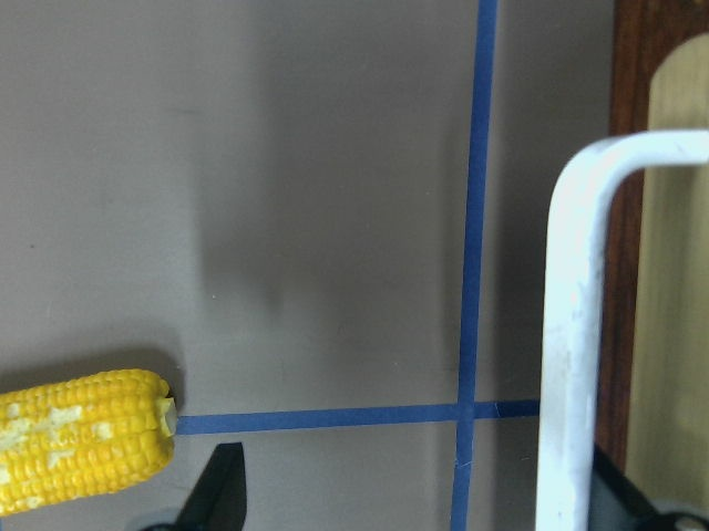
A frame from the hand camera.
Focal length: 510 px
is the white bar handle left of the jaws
no

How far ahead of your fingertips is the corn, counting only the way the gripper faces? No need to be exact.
0.04 metres

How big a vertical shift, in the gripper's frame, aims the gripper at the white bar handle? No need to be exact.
up by 0.08 metres

